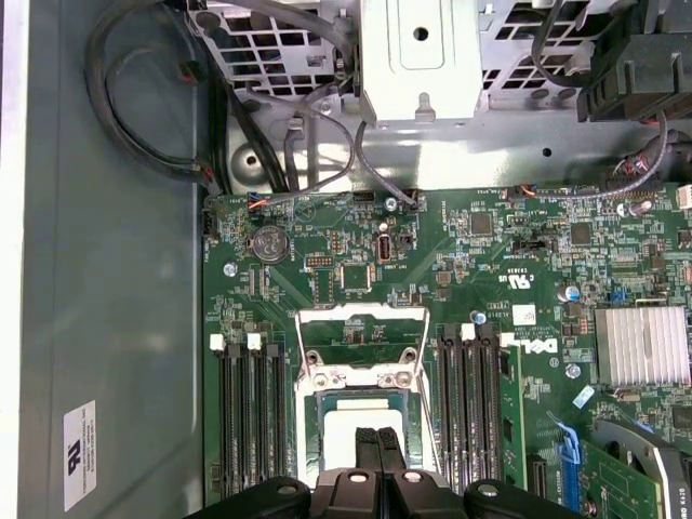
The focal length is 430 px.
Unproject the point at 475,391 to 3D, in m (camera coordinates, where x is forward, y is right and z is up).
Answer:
(0.238, 0.073, -0.071)

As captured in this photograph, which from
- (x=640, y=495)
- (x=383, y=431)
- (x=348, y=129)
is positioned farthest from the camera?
(x=348, y=129)

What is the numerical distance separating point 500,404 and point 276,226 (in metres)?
0.16

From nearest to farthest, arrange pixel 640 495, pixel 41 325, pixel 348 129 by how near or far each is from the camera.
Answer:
pixel 41 325, pixel 640 495, pixel 348 129

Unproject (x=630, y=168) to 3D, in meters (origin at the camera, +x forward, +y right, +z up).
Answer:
(0.246, 0.166, 0.057)

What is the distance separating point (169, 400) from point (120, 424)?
44 mm

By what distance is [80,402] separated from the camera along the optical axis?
140 mm

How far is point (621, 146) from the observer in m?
0.26

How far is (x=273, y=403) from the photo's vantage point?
0.24 metres

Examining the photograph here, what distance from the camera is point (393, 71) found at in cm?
17.2

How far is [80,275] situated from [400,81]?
13.8 cm

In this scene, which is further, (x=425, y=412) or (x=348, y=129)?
(x=348, y=129)

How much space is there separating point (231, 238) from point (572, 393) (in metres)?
0.21

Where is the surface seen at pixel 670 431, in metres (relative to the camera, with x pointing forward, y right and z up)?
(0.240, 0.184, -0.094)

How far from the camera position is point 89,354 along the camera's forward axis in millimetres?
145

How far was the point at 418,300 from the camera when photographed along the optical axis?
246 millimetres

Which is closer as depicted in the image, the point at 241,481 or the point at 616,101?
the point at 616,101

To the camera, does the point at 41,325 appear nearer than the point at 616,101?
Yes

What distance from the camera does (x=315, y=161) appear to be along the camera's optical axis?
26.8cm

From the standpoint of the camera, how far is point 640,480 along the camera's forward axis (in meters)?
0.18

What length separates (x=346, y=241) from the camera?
0.818ft

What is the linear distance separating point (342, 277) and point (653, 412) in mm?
192

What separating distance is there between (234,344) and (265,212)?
0.08 metres
